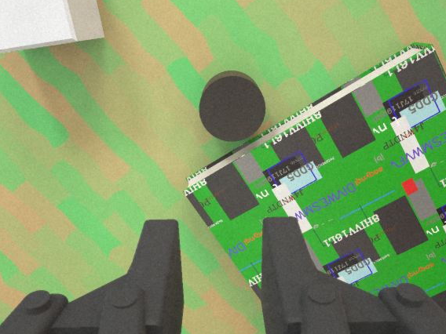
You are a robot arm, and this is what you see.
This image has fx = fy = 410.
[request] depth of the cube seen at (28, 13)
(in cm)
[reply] 16.9 cm.
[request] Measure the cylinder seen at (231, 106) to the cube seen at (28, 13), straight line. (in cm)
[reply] 10.0 cm.
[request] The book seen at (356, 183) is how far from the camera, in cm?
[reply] 22.3 cm.
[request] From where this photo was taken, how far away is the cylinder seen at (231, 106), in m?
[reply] 0.205 m.
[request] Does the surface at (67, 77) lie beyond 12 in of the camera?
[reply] No.
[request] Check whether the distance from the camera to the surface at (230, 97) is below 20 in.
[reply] Yes.
